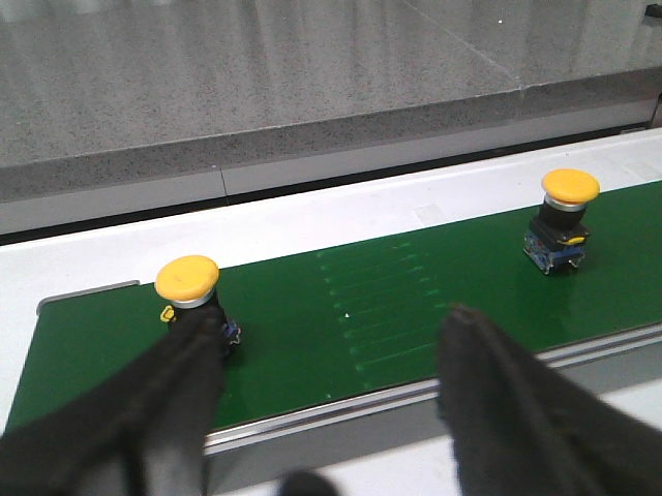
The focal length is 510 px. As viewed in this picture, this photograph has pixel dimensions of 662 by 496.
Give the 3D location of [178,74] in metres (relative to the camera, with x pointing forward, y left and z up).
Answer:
(0.716, 0.215, 0.211)

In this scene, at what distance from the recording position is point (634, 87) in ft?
2.14

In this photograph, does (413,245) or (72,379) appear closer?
(72,379)

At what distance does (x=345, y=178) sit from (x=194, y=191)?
0.615ft

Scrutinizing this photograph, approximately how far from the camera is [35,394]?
33.8cm

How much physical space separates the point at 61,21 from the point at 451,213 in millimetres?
848

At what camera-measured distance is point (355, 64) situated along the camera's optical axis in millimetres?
715

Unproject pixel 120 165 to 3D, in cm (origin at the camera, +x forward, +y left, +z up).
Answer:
(55.7, 23.1, 6.5)

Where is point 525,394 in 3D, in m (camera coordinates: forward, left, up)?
(0.080, -0.031, -0.027)

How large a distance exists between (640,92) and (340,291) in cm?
52.2

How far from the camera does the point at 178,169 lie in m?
0.58

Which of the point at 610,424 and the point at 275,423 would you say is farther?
the point at 275,423

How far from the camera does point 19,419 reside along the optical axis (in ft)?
1.06

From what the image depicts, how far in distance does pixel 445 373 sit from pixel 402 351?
0.795 feet

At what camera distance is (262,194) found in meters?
0.64

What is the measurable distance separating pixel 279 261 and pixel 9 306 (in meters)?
0.29

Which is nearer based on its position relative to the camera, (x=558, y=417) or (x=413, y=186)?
(x=558, y=417)

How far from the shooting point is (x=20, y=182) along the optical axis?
54.3 cm

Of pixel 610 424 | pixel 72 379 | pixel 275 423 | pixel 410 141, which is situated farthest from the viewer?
pixel 410 141

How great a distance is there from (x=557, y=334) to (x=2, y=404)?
432mm

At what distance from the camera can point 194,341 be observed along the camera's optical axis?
0.10 metres

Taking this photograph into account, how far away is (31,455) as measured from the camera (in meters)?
0.06

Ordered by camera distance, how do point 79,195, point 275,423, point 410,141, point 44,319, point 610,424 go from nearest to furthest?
1. point 610,424
2. point 275,423
3. point 44,319
4. point 79,195
5. point 410,141
